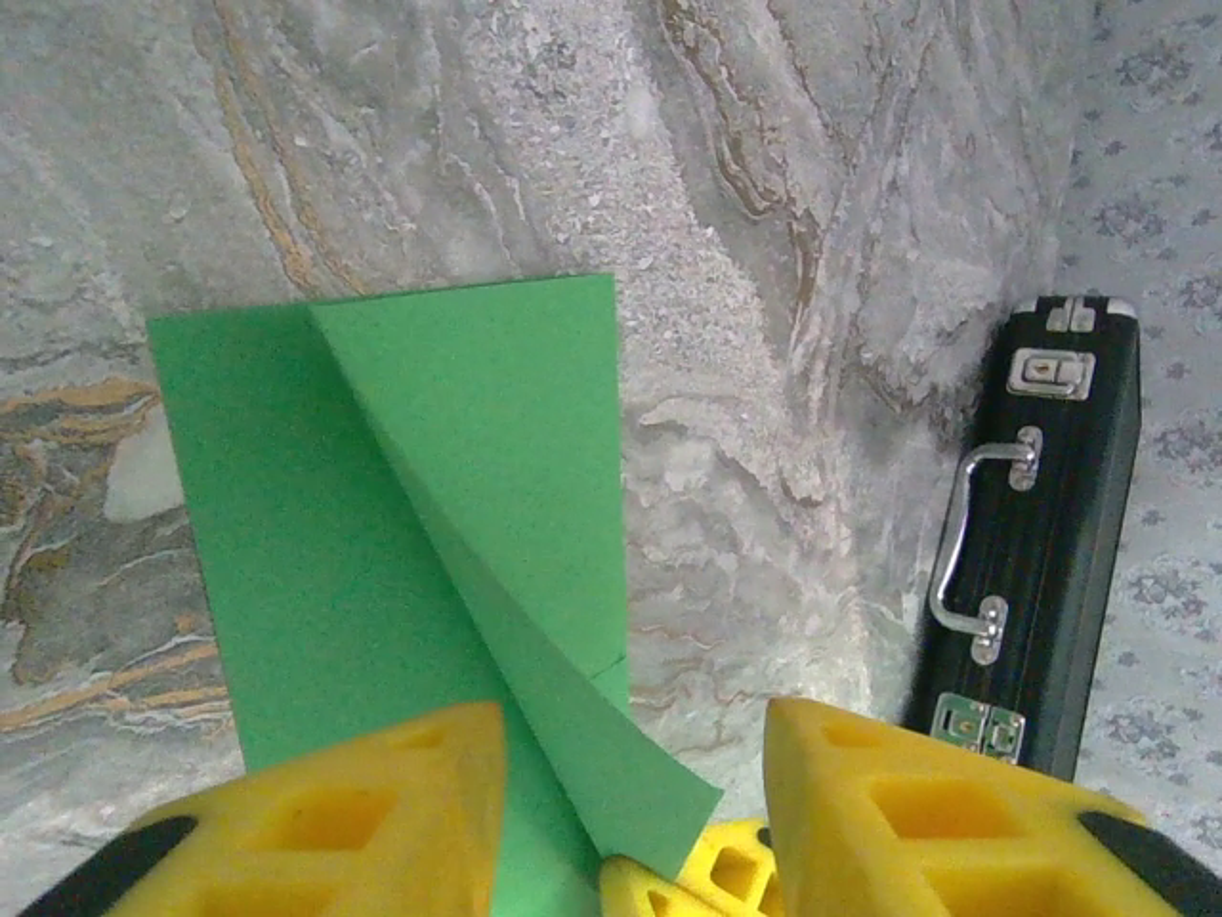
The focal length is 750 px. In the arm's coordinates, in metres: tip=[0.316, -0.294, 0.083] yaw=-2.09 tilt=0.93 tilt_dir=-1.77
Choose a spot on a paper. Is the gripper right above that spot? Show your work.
Paper: at (421, 554)
Where the gripper would land: (347, 617)
Gap right in the picture ≈ 0.015 m
Gap up in the picture ≈ 0.008 m
Picture right, in the arm's axes = (cos(yaw), sin(yaw)) = (cos(-2.09), sin(-2.09)) = (-0.496, -0.868)
Picture up, in the arm's axes = (-sin(yaw), cos(yaw)) = (0.868, -0.496)
Move = gap right * picture right + gap up * picture up = 0.015 * (-0.496, -0.868) + 0.008 * (0.868, -0.496) = (0.000, -0.017) m
Target = tip + move = (0.316, -0.294) + (0.000, -0.017) = (0.316, -0.311) m
Length of the move = sqrt(0.000^2 + (-0.017)^2) = 0.017 m
Lined up (within 0.02 m)? 0.017 < 0.02, so yes
